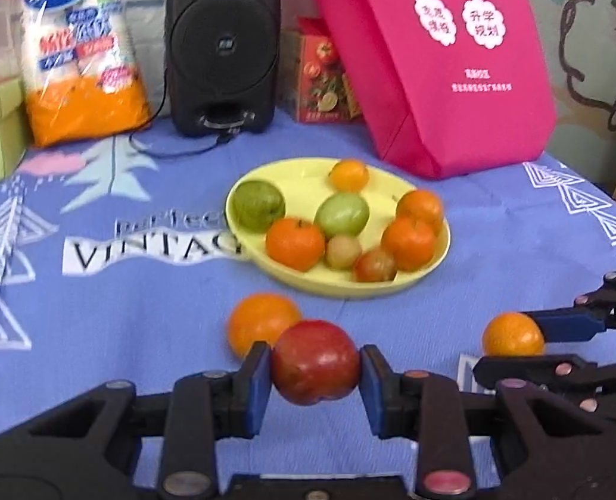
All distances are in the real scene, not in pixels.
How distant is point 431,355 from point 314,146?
298mm

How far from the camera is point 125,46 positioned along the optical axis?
0.446 meters

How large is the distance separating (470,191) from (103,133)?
1.362 ft

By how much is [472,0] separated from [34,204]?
1.862ft

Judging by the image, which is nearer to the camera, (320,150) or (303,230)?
(303,230)

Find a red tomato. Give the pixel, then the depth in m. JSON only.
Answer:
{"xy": [316, 361], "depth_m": 0.134}

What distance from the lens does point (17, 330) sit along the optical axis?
0.236m

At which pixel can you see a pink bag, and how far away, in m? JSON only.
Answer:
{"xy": [423, 32], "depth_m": 0.448}

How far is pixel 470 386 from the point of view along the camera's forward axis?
232mm

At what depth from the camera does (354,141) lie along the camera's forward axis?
504 millimetres

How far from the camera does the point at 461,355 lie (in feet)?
0.840

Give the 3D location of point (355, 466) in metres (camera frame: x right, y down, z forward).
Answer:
(0.022, 0.104, 0.195)

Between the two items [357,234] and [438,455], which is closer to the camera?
[438,455]

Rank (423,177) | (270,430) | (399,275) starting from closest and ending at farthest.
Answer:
1. (270,430)
2. (399,275)
3. (423,177)

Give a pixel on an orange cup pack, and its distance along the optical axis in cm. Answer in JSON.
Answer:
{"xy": [84, 32], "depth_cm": 41.0}

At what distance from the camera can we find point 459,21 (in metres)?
0.486

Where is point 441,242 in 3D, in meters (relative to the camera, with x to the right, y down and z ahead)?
(0.107, -0.006, 0.346)

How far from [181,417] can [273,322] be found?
151 mm

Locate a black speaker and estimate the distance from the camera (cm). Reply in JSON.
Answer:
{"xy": [221, 38], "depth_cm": 43.2}

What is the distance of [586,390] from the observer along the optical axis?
148 mm

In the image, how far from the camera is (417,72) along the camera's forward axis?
42.9 cm
